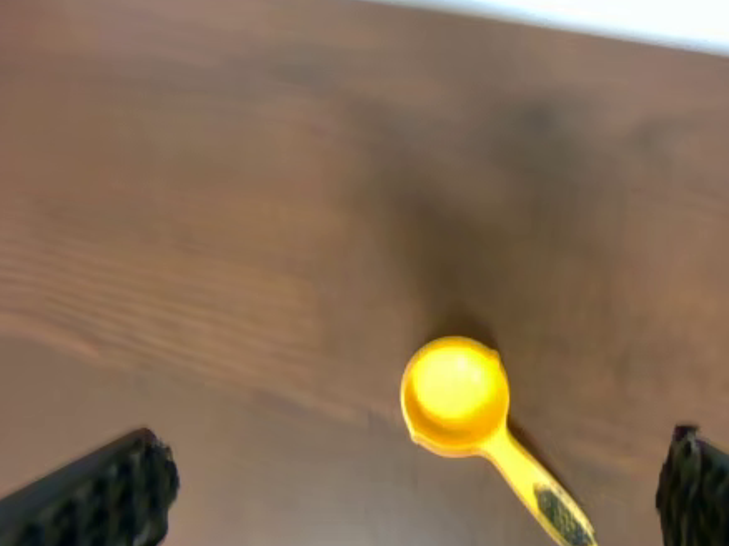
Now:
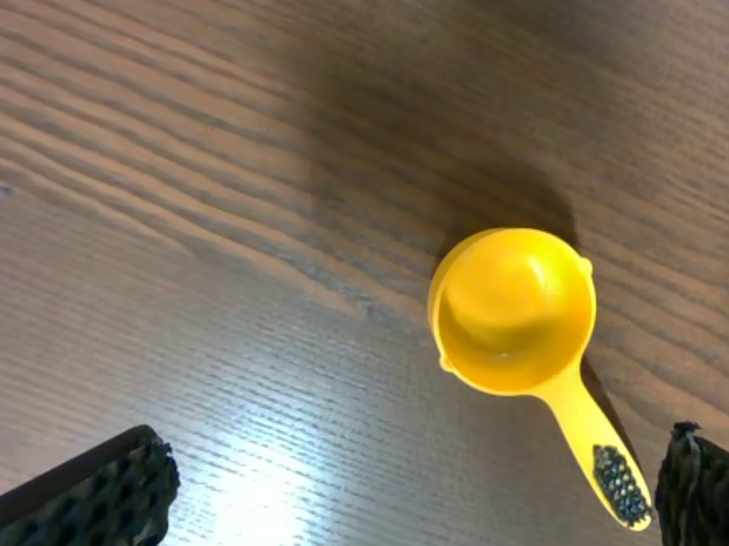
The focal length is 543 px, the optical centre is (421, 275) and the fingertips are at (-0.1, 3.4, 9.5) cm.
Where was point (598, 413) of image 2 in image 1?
[527, 462]
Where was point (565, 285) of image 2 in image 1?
[485, 372]
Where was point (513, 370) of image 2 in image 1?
[461, 438]
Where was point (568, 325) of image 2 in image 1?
[494, 399]
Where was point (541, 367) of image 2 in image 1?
[480, 432]
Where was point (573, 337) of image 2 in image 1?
[498, 407]
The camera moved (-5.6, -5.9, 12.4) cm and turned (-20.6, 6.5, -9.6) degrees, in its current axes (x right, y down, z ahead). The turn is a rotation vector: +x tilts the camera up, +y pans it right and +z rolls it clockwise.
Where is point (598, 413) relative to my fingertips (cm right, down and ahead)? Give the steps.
Match in image 1: (527, 462)
Lens distortion: small
With the camera's turn undone = (527, 462) rotated by (20.6, -6.5, 9.6) degrees = (445, 268)
Parallax in x = 445 - 598 = -153 px
Pixels from centre = 445 - 421 = 24 px
Depth = (focal length * move right - pixels from centre * move ahead) / parallax = (543 * (-5.6) - 24 * 12.4) / (-153) = (-3040.8 - 297.6) / (-153) = -3338.4 / (-153) = 21.8 cm
Right of the camera = (x - centre x) * depth / focal length = (598 - 421) * 21.8 / 543 = 7.1 cm
Down from the camera = (y - centre y) * depth / focal length = (413 - 275) * 21.8 / 543 = 5.5 cm
From the fingertips = (right, down, depth) - fingertips = (7.1, 5.5, 21.8) - (-0.1, 3.4, 9.5) = (7.2, 2.1, 12.3) cm
Would closing now pinch that exact spot? no
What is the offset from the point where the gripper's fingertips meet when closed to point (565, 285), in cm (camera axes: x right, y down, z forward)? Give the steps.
Match in image 1: (485, 372)
Lens distortion: small
With the camera's turn undone = (485, 372) rotated by (20.6, -6.5, 9.6) degrees = (422, 179)
Parallax in x = 422 - 565 = -143 px
Pixels from centre = 422 - 421 = 1 px
Depth = (focal length * move right - pixels from centre * move ahead) / parallax = (543 * (-5.6) - 1 * 12.4) / (-143) = (-3040.8 - 12.4) / (-143) = -3053.2 / (-143) = 21.4 cm
Right of the camera = (x - centre x) * depth / focal length = (565 - 421) * 21.4 / 543 = 5.7 cm
Down from the camera = (y - centre y) * depth / focal length = (285 - 275) * 21.4 / 543 = 0.4 cm
From the fingertips = (right, down, depth) - fingertips = (5.7, 0.4, 21.4) - (-0.1, 3.4, 9.5) = (5.8, -3.0, 11.9) cm
Would closing now pinch that exact spot? no
